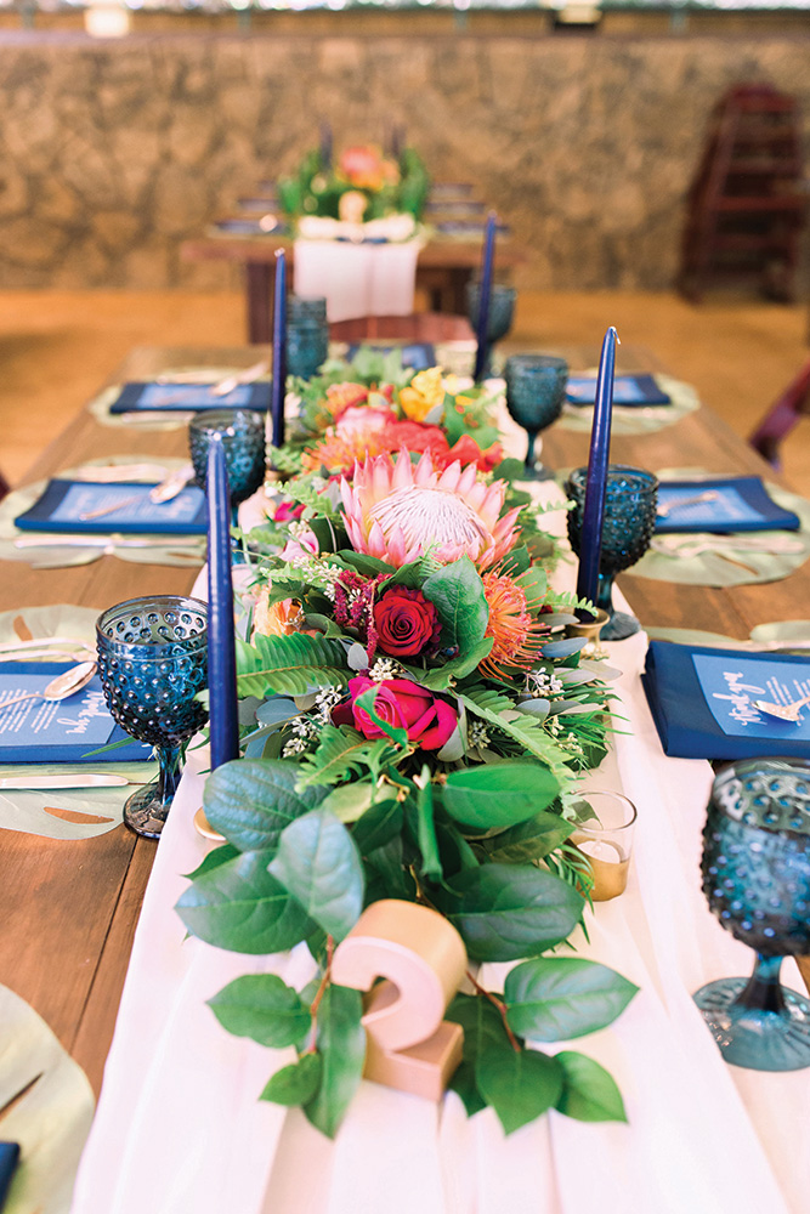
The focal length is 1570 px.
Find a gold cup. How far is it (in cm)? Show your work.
Location: (607, 841)
Endpoints: (606, 792), (607, 901)
Size in pixels = √((607 - 606)² + (901 - 792)²) = 109 px
Actual size ≈ 8.1 cm
Distance = focal length × actual size / size in pixels = 1570 × 8.1 / 109 = 116.7 cm
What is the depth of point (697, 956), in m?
1.143
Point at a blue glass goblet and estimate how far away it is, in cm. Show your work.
Location: (154, 687)
Endpoints: (154, 597), (157, 838)
Size in pixels = √((157 - 154)² + (838 - 597)²) = 241 px
Actual size ≈ 18.5 cm
Distance = focal length × actual size / size in pixels = 1570 × 18.5 / 241 = 120.5 cm
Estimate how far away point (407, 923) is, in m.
0.978
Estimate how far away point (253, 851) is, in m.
1.045
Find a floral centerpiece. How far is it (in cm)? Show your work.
Location: (408, 778)
Endpoints: (384, 396), (469, 1112)
Size in pixels = √((469 - 384)² + (1112 - 396)²) = 721 px
Actual size ≈ 51.2 cm
Distance = focal length × actual size / size in pixels = 1570 × 51.2 / 721 = 111.5 cm
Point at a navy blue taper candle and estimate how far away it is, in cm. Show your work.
Location: (220, 612)
Endpoints: (215, 435), (222, 762)
Size in pixels = √((222 - 215)² + (762 - 435)²) = 327 px
Actual size ≈ 22.2 cm
Distance = focal length × actual size / size in pixels = 1570 × 22.2 / 327 = 106.6 cm
